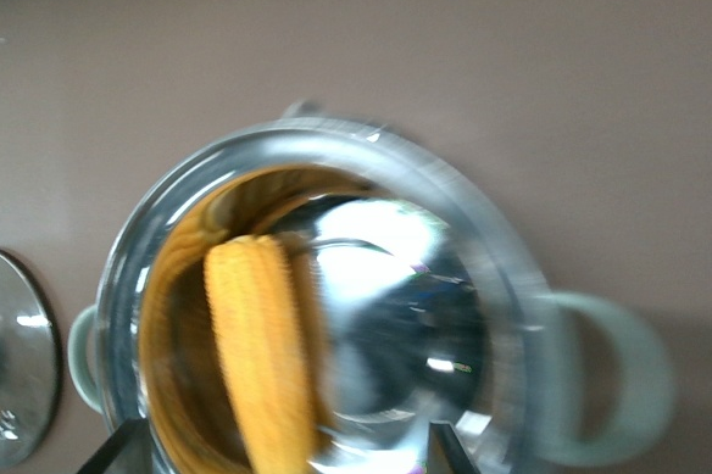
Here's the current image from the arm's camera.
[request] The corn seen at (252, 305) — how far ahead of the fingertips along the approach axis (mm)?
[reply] About 117 mm.
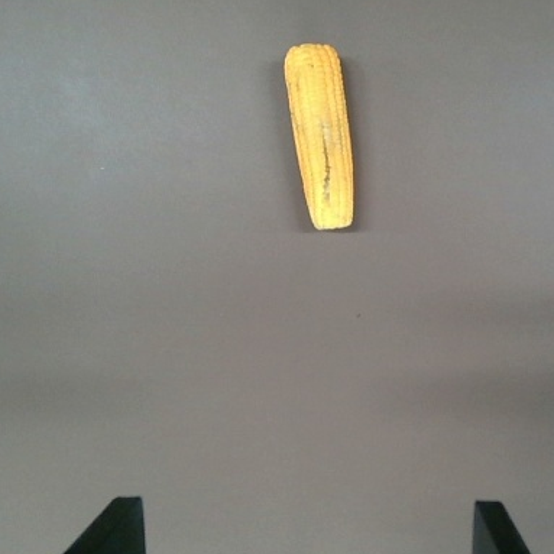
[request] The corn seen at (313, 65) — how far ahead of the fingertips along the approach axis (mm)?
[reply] About 315 mm.
